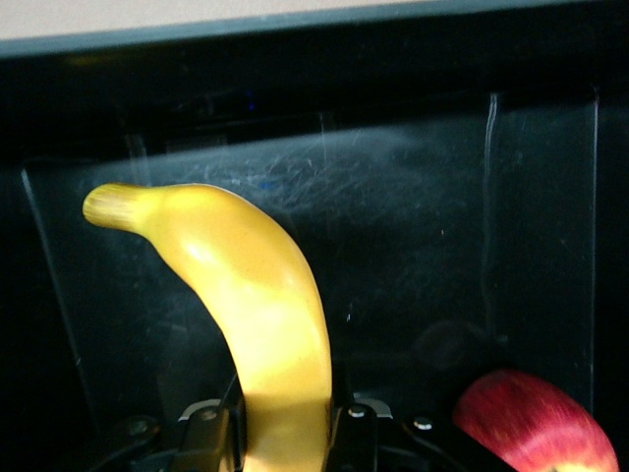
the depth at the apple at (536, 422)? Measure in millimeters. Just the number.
179
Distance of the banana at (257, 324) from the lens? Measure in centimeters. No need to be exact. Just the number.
12
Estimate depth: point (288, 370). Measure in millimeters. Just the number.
125
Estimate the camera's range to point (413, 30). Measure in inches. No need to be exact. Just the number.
4
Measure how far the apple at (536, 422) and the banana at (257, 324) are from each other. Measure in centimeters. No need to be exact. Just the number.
15
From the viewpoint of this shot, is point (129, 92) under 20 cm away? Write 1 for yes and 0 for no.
1
